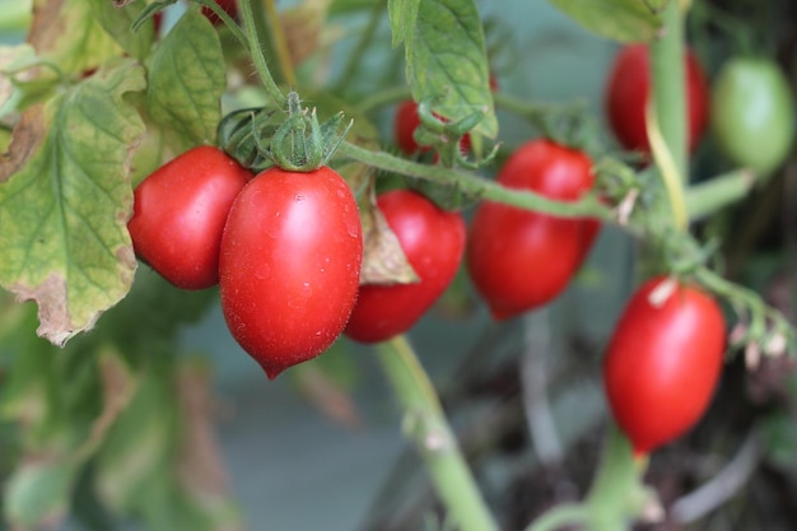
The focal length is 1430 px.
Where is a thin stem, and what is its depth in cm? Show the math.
Location: (478, 186)
Opposite edges: (338, 150), (613, 219)
Size in the image = √((613 - 338)² + (219 - 150)²) = 284 px
Actual size ≈ 8.9 cm
Depth = focal length × actual size / size in the image = 1430 × 8.9 / 284 = 44.8 cm
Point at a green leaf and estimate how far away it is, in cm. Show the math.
Location: (187, 83)
Opposite edges: (183, 150), (191, 10)
Size in the image = √((191 - 183)² + (150 - 10)²) = 140 px
Actual size ≈ 4.0 cm
Depth = focal length × actual size / size in the image = 1430 × 4.0 / 140 = 40.9 cm
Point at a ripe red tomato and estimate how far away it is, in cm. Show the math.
Location: (290, 264)
Opposite edges: (273, 376), (308, 172)
Size in the image = √((308 - 273)² + (376 - 172)²) = 207 px
Actual size ≈ 5.3 cm
Depth = focal length × actual size / size in the image = 1430 × 5.3 / 207 = 36.6 cm
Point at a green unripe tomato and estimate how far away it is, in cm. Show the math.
Location: (753, 113)
Opposite edges: (744, 57), (764, 173)
Size in the image = √((764 - 744)² + (173 - 57)²) = 118 px
Actual size ≈ 5.7 cm
Depth = focal length × actual size / size in the image = 1430 × 5.7 / 118 = 69.1 cm
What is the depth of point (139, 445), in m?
0.741
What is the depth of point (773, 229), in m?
0.767
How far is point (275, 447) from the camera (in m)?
0.997
